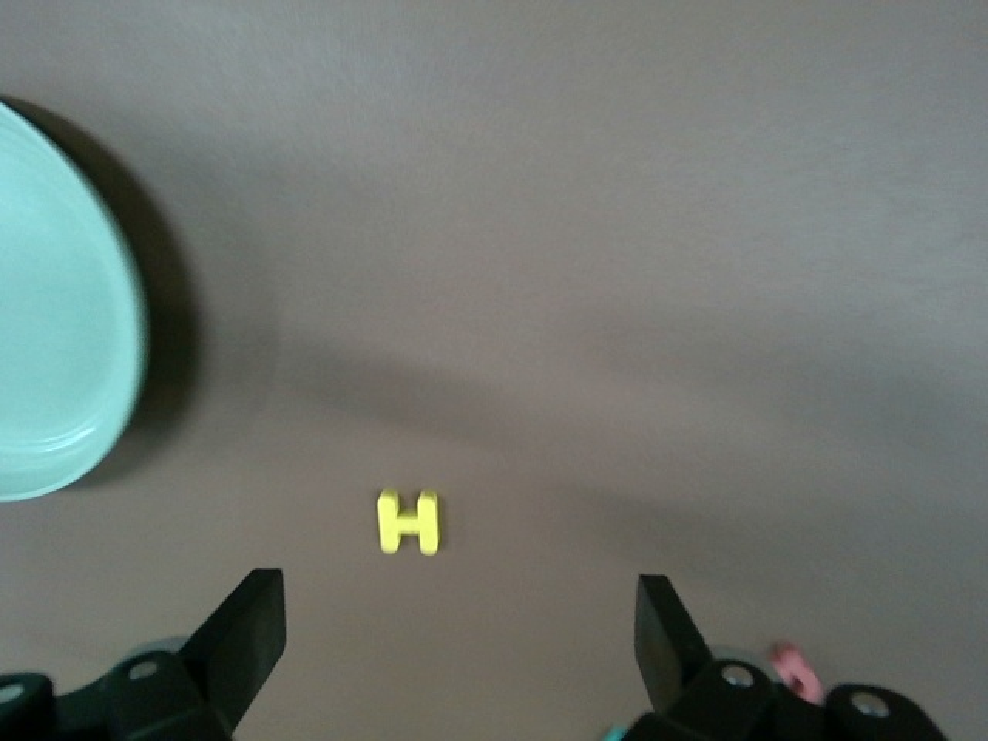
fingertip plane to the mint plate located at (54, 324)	13 centimetres.
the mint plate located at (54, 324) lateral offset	Left 21 centimetres.
